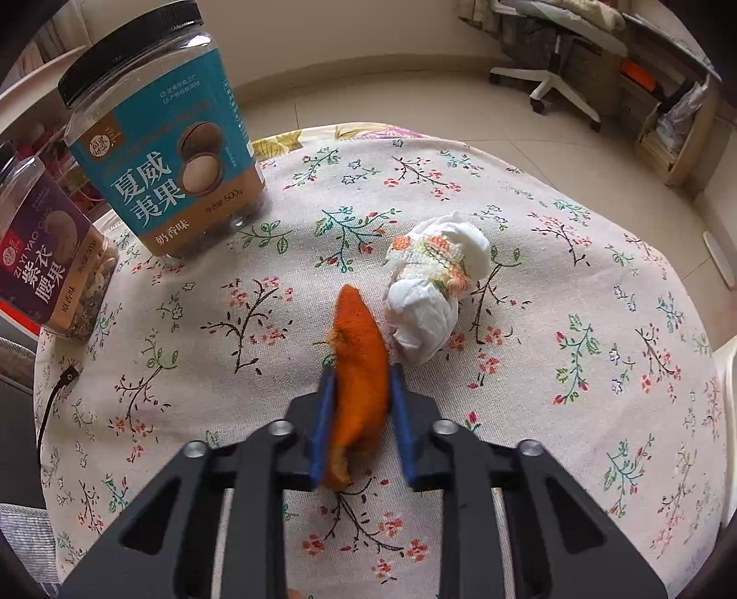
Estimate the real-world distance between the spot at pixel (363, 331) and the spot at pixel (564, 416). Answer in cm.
10.7 cm.
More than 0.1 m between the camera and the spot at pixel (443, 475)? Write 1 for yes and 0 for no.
0
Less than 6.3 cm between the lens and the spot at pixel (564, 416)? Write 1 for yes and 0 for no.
0
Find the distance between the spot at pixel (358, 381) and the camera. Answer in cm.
10.8 cm.
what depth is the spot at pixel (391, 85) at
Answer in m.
0.893 m.
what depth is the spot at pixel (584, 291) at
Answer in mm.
132 mm.
